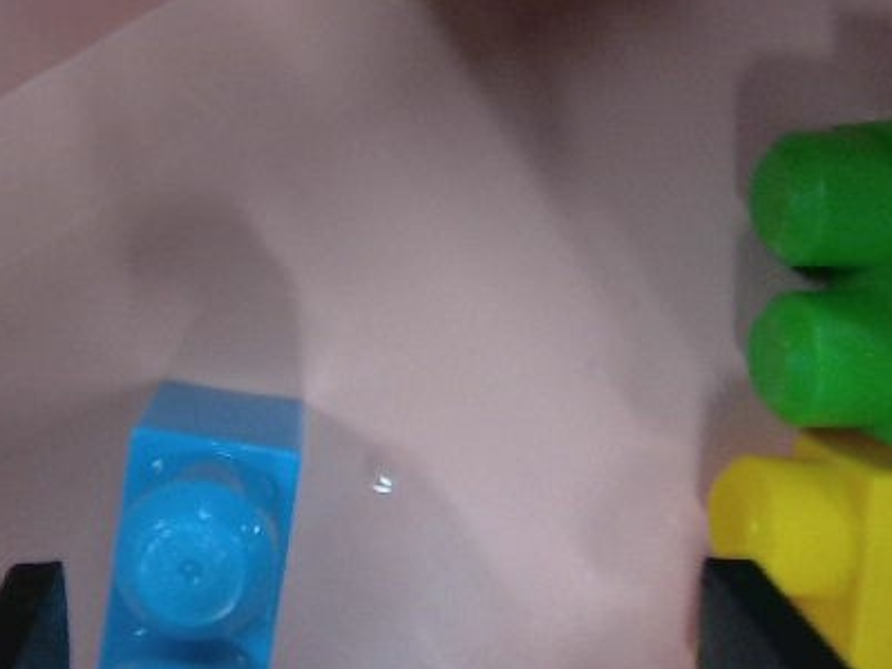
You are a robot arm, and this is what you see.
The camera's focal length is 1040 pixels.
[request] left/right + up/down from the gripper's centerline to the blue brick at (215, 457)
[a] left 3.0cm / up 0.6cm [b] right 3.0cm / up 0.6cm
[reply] a
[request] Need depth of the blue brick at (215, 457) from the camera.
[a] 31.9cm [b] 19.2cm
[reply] b
